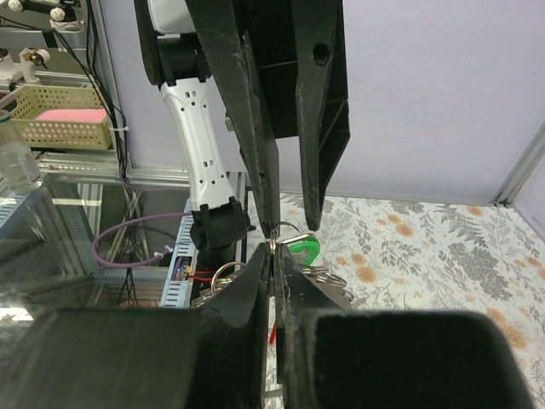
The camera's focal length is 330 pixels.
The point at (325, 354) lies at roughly 32mm from the camera.
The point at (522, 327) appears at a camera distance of 590mm.
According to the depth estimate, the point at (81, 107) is 1005mm from the camera.
